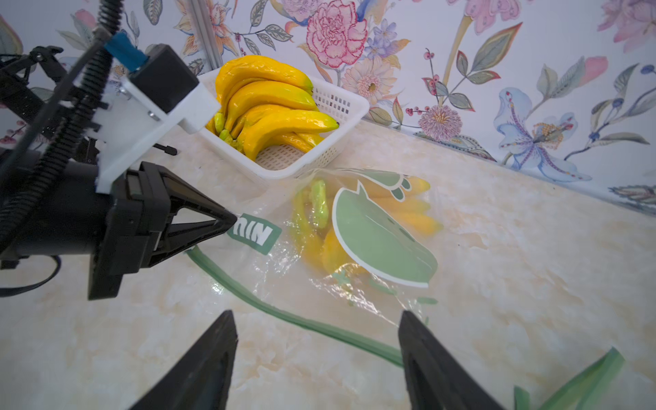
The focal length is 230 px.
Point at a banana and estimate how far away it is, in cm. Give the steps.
Location: (258, 93)
Endpoints: (227, 109), (306, 92)
Size in pixels = √((306 − 227)² + (109 − 92)²) = 81 px
Physical size ≈ 16.4 cm
Distance from the camera = focal length × physical size / size in pixels = 230 × 16.4 / 81 = 46.6 cm
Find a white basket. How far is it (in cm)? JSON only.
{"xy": [281, 161], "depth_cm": 47.3}
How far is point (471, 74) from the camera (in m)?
0.446
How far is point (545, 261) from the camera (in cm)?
35.2
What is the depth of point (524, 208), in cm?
41.6
